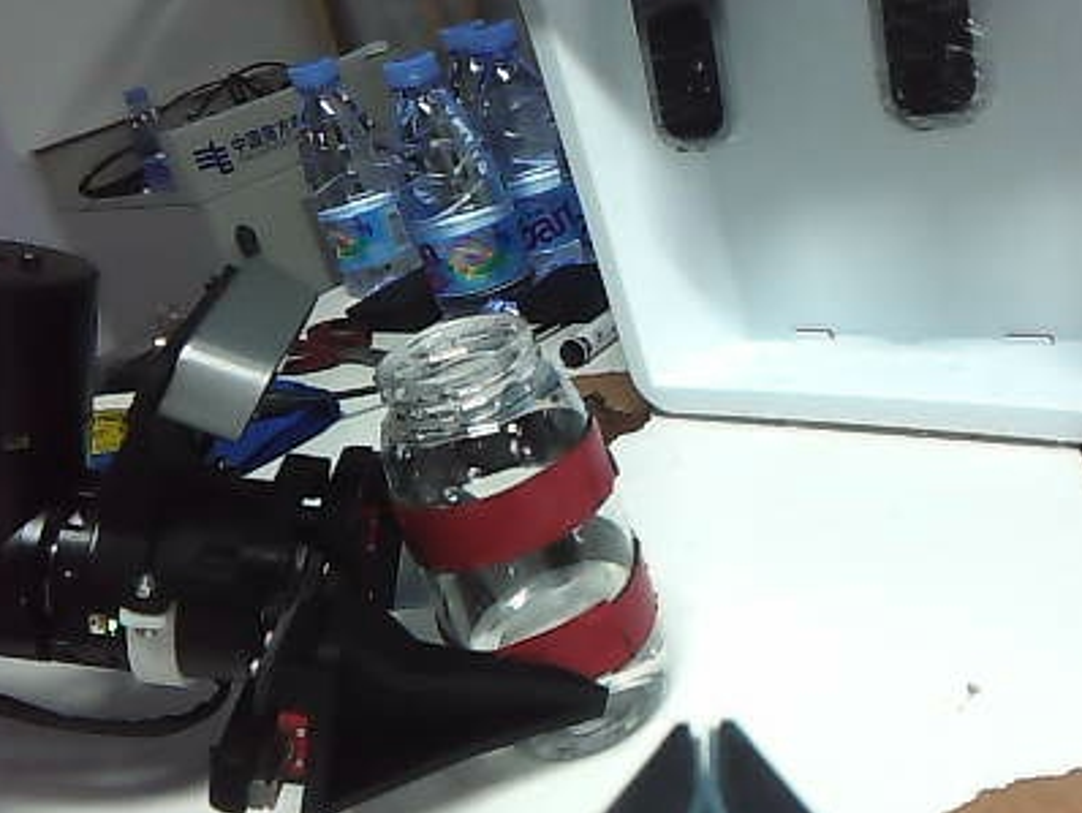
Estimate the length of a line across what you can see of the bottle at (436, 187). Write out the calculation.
True size ~ 6.5 cm
Edge pixels: (400, 201), (495, 167)
Apparent size = sqrt((495 - 400)**2 + (201 - 167)**2) = 101 px
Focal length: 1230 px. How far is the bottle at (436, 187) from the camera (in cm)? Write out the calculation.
Depth = focal length * true size / apparent size = 1230 * 6.5 / 101 = 79.2 cm
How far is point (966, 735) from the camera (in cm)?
34.7
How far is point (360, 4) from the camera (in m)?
2.588
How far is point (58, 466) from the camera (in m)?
0.351
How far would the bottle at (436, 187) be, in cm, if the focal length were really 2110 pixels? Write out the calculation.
Depth = focal length * true size / apparent size = 2110 * 6.5 / 101 = 135.8 cm
